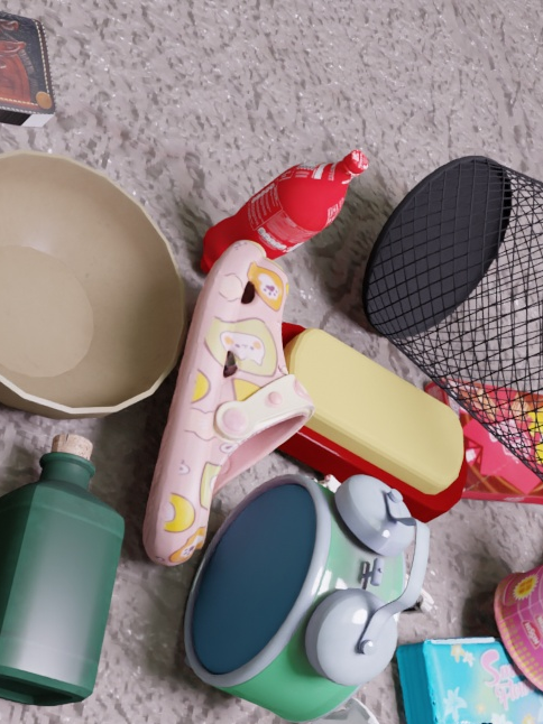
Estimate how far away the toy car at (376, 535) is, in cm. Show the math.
Opposite edges: (358, 474), (406, 610)
Real size across the view ≈ 9.2 cm
Size in pixels = √((406 - 358)² + (610 - 474)²) = 144 px
Focal length ≈ 1030 px
Depth = focal length · real size / size in pixels = 1030 · 9.2 / 144 = 65.8 cm
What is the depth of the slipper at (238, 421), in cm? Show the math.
Opposite edges: (255, 241), (177, 565)
Real size across the view ≈ 19.1 cm
Size in pixels = √((255 - 177)² + (565 - 241)²) = 333 px
Depth = focal length · real size / size in pixels = 1030 · 19.1 / 333 = 59.1 cm
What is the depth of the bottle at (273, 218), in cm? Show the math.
Opposite edges: (202, 272), (361, 151)
Real size across the view ≈ 12.3 cm
Size in pixels = √((361 - 202)² + (272 - 151)²) = 200 px
Depth = focal length · real size / size in pixels = 1030 · 12.3 / 200 = 63.3 cm
